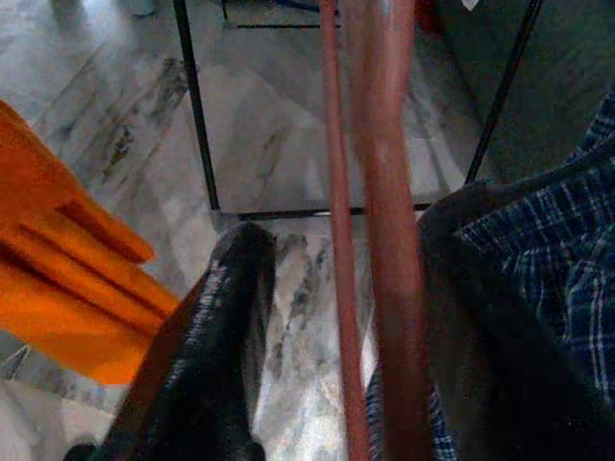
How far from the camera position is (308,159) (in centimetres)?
93.2

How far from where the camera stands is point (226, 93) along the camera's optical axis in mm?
1004

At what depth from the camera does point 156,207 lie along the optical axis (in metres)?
0.85

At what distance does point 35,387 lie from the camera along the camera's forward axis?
2.244ft

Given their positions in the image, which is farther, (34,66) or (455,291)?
(34,66)

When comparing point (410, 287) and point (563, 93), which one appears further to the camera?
point (563, 93)

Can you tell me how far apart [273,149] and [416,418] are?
2.982 ft

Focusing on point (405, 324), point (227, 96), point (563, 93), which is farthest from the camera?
point (227, 96)

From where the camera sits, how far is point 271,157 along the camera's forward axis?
92.9 cm

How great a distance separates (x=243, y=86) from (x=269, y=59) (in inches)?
4.84

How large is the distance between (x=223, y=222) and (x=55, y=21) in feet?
2.60

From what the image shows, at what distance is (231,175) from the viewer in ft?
2.96

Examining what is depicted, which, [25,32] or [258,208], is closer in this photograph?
[258,208]

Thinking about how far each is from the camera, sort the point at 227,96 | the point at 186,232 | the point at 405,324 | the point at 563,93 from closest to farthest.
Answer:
the point at 405,324 → the point at 563,93 → the point at 186,232 → the point at 227,96

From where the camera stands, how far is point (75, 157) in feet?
2.94

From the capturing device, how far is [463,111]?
3.311ft

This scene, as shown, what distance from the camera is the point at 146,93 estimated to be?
98.9cm

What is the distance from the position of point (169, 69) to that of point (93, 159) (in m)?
0.32

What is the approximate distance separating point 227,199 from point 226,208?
0.081ft

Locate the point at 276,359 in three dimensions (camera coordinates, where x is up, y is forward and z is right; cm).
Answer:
(-24.9, 73.5, -5.9)

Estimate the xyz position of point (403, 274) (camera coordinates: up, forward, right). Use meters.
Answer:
(-0.008, 0.066, 0.016)

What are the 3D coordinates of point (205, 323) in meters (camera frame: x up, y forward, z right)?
(-0.015, 0.060, -0.016)

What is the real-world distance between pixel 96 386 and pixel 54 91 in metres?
0.73
